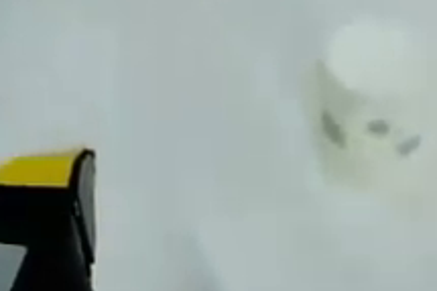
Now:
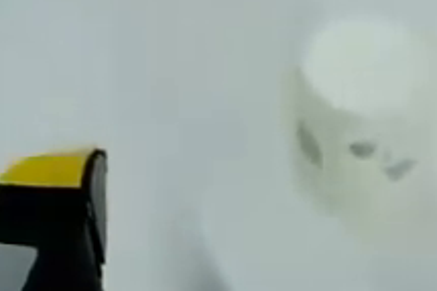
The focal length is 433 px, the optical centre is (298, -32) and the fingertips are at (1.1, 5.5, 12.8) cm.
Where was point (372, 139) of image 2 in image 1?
[382, 138]
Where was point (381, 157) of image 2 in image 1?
[388, 158]
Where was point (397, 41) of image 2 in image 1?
[395, 49]
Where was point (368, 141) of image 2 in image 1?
[379, 139]
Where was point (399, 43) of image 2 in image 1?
[397, 51]
